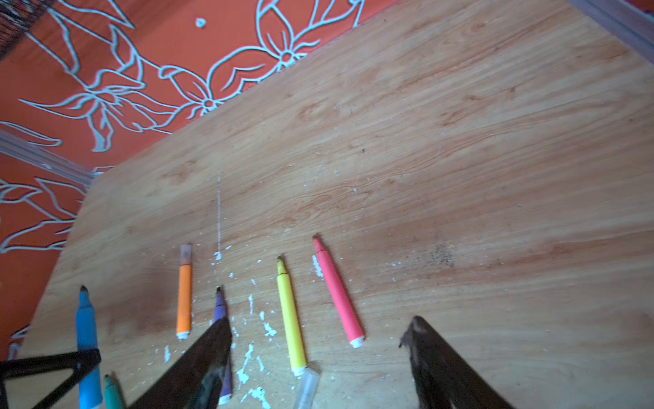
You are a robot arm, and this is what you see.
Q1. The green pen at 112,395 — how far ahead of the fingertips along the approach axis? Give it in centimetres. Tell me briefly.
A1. 11.3cm along the approach axis.

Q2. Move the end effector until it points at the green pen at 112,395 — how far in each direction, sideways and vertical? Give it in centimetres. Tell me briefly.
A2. Correction is 29.1cm left and 29.3cm down.

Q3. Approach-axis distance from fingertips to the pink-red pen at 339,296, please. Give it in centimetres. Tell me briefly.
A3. Roughly 11.2cm ahead of the tips.

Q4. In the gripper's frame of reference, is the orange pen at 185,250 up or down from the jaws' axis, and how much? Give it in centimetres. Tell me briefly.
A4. Go 15.9cm down.

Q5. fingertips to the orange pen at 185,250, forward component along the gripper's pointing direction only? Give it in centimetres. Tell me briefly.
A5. 24.6cm from the fingertips.

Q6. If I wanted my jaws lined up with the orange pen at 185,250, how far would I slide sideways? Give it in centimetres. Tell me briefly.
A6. Just about 22.1cm left.

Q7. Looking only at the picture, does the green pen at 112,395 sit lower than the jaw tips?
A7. Yes.

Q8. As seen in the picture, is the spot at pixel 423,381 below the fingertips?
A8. Yes.

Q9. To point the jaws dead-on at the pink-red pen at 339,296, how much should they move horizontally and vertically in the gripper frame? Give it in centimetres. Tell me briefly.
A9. Move 2.4cm right and 11.0cm down.

